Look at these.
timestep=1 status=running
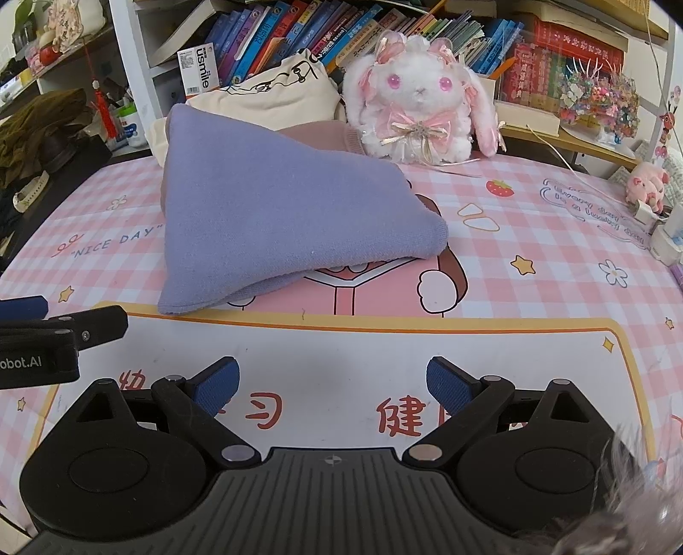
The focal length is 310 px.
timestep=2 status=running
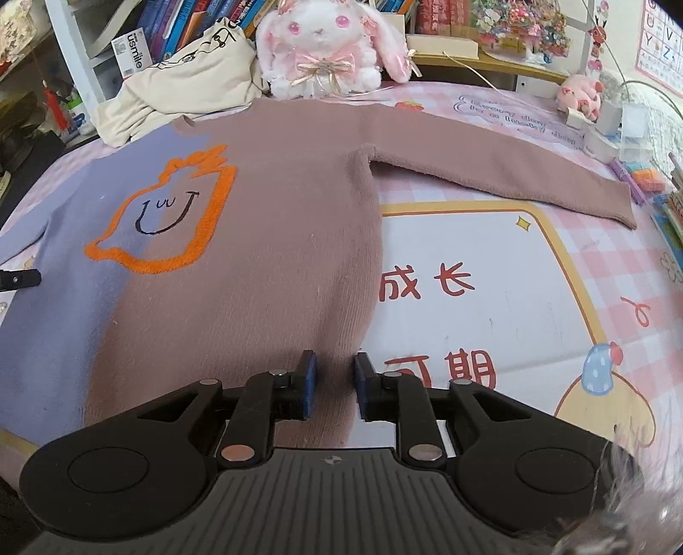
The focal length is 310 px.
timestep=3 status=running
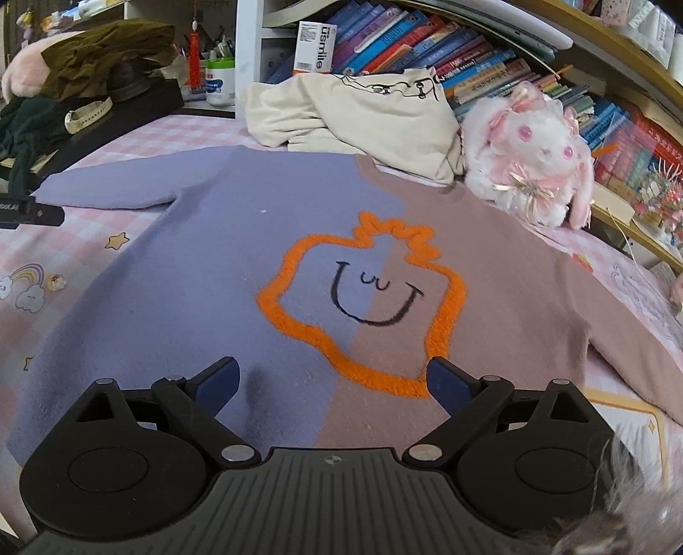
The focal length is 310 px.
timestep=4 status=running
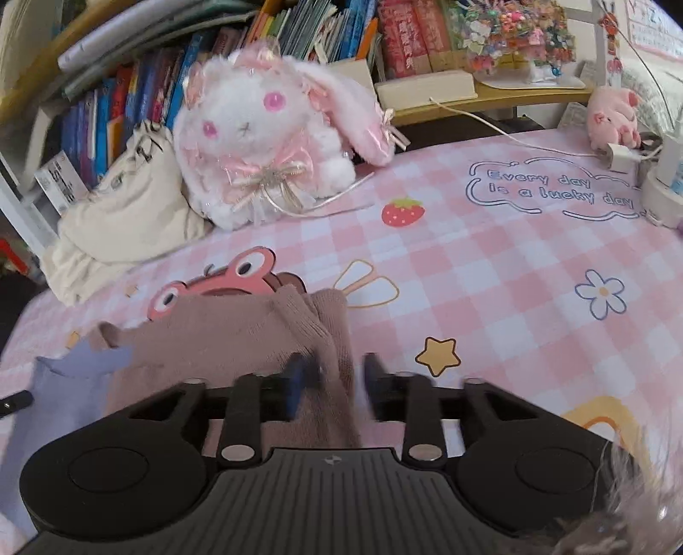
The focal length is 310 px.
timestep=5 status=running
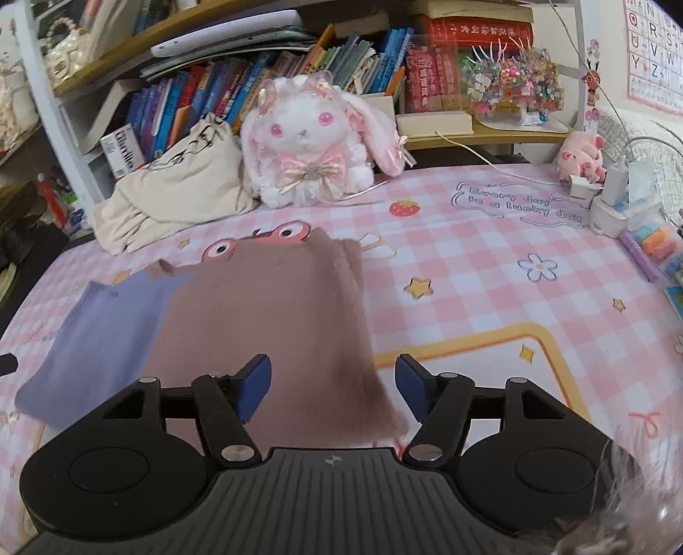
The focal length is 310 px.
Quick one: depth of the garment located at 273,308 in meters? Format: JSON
{"result_m": 0.266}
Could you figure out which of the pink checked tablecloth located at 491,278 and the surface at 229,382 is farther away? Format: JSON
{"result": "pink checked tablecloth located at 491,278"}
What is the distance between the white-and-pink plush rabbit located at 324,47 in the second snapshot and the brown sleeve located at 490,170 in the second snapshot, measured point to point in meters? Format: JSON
{"result_m": 0.260}
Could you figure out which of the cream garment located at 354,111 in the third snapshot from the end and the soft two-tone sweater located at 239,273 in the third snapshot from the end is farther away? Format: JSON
{"result": "cream garment"}
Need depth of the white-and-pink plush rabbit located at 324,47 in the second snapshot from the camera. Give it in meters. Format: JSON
{"result_m": 0.323}
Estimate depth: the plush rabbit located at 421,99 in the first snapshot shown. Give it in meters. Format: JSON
{"result_m": 0.318}
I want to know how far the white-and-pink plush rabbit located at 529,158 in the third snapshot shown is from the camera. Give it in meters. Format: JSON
{"result_m": 0.307}
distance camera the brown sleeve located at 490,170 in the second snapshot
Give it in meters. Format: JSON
{"result_m": 0.253}
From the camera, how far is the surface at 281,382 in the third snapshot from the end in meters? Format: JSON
{"result_m": 0.168}
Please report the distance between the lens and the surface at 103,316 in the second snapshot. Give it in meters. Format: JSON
{"result_m": 0.192}
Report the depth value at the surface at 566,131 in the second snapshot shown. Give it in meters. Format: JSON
{"result_m": 0.313}
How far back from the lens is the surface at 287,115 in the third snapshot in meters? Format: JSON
{"result_m": 0.414}
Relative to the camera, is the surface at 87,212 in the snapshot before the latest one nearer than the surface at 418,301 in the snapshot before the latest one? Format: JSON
{"result": false}
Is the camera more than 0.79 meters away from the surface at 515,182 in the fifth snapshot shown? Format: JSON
{"result": false}
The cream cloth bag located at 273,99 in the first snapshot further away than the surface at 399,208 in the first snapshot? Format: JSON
{"result": true}
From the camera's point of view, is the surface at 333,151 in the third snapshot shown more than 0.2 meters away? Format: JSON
{"result": true}
